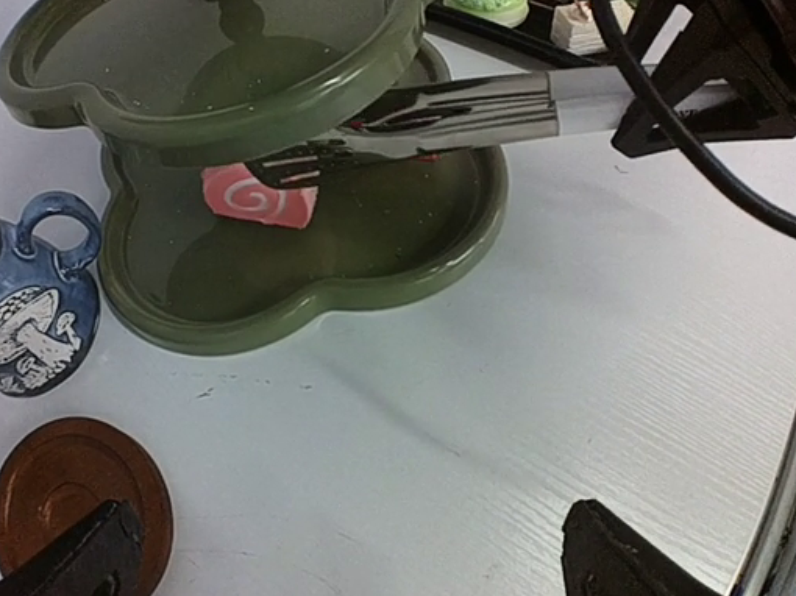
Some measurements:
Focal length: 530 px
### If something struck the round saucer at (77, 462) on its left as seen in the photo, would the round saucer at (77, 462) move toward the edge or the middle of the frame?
the middle

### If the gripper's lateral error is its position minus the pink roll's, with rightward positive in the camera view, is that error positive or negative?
positive

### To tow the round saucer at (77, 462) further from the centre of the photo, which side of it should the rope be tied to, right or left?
left

